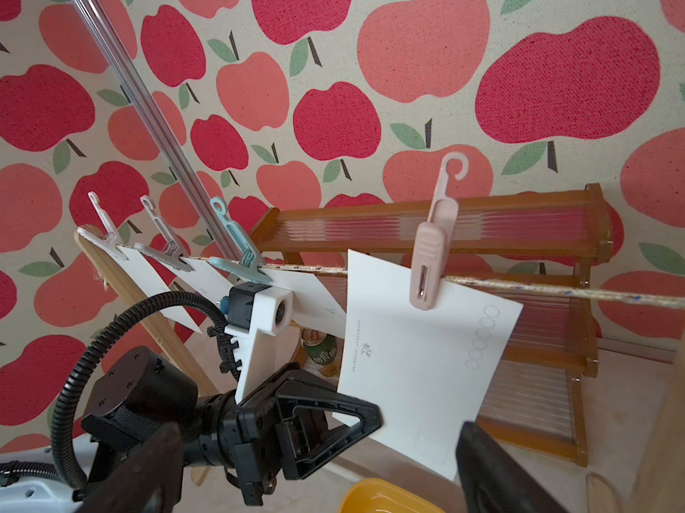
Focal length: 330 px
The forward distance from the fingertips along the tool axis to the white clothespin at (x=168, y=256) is 21.6 cm.
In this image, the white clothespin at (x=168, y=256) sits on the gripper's left.
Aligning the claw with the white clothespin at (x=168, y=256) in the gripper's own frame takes 14.3 cm to the left and 5.2 cm down.
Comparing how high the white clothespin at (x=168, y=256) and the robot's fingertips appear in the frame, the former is higher.
